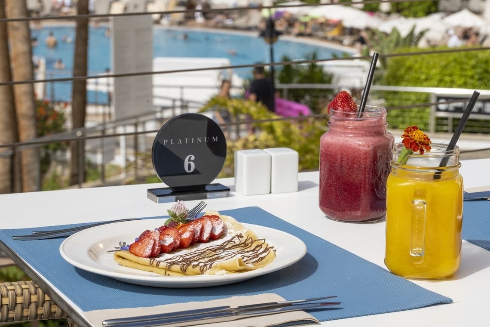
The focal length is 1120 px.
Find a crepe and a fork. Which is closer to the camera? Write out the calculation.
Crepe: at (208, 254), depth: about 115.9 cm
Fork: at (78, 229), depth: about 127.7 cm
Compare the depths: 115.9 < 127.7
Answer: crepe
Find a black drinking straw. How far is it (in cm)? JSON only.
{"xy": [458, 131], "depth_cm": 114.3}
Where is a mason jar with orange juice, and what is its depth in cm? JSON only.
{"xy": [424, 210], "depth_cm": 110.7}
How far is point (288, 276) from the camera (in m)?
1.132
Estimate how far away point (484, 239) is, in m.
1.258
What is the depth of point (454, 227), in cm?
111.0
